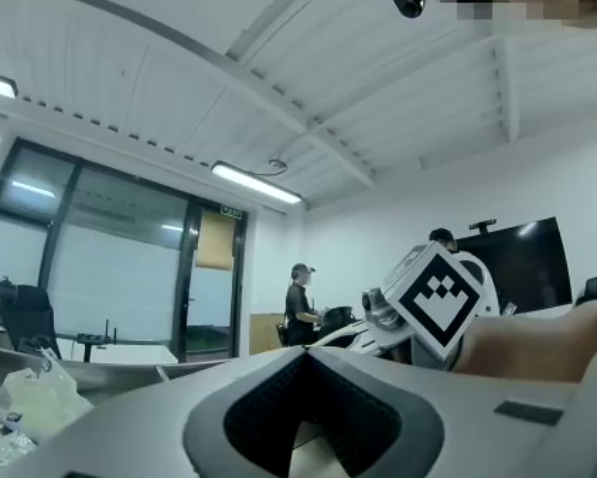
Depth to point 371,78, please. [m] 1.51 m
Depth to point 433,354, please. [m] 0.12 m
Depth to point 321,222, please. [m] 3.39 m
